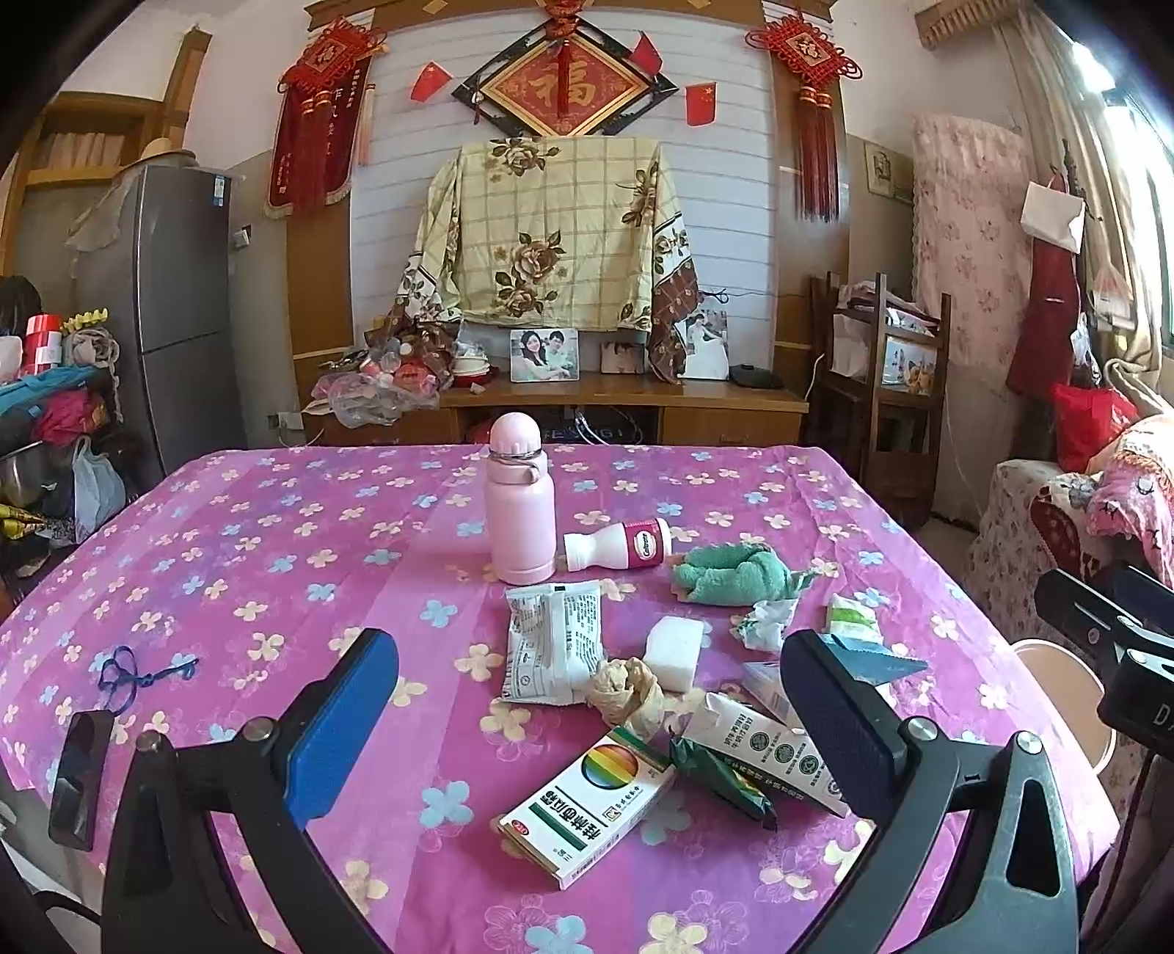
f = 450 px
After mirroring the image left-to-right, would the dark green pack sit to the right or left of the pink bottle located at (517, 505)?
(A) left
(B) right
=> A
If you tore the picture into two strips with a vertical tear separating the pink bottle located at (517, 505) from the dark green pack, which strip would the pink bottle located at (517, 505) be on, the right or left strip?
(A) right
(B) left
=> B
